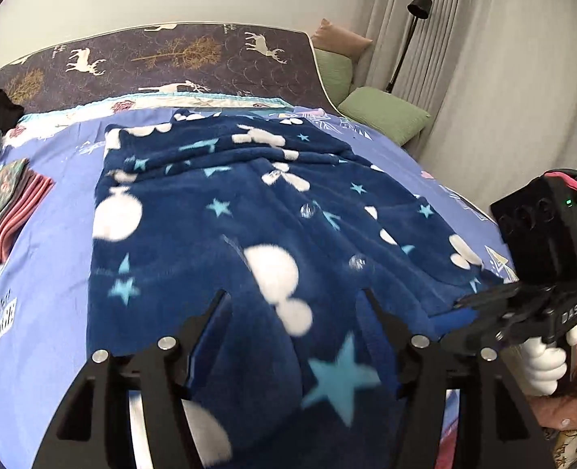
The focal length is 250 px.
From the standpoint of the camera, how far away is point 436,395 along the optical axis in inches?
1.89

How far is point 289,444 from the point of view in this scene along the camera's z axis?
0.094m

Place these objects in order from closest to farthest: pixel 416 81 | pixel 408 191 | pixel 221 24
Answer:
pixel 408 191
pixel 221 24
pixel 416 81

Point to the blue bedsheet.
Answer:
(51, 259)

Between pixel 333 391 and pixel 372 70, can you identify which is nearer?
pixel 333 391

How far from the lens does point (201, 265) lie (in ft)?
0.554

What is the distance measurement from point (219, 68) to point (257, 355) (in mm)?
1218

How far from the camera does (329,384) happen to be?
0.408 ft

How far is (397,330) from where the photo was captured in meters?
0.081

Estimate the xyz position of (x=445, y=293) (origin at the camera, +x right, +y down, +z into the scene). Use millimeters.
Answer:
(142, 54, 190)

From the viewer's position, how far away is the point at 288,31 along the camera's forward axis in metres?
1.097

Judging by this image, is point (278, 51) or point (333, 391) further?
point (278, 51)

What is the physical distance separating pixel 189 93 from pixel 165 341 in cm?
98.6

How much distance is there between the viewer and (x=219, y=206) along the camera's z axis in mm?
236

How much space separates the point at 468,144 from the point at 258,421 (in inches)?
54.06

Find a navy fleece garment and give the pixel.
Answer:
[233,218]

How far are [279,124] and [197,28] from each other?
1.062 m

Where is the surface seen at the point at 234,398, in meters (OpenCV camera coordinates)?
(-0.029, 0.085, 0.107)

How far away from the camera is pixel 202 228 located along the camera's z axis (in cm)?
20.6
